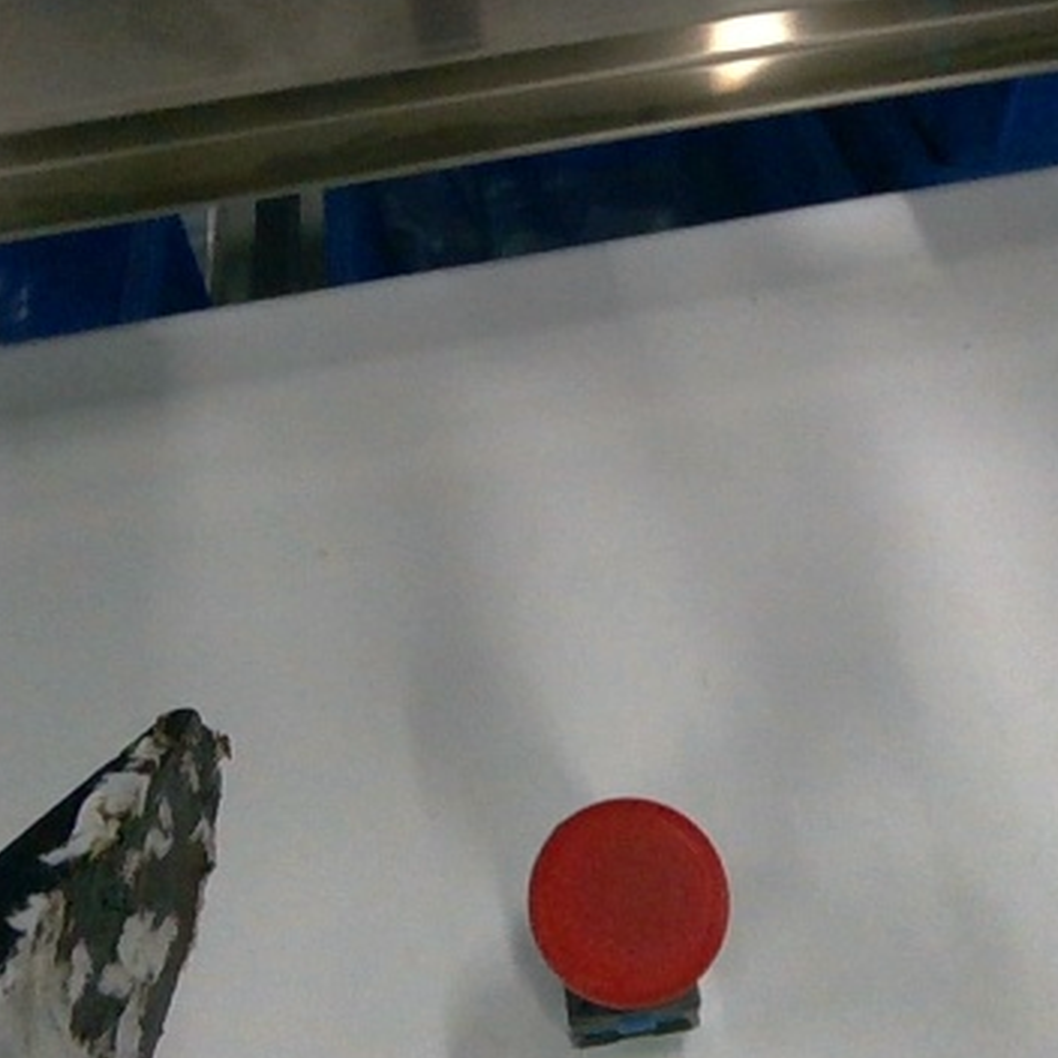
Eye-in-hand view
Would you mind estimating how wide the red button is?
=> about 4 cm
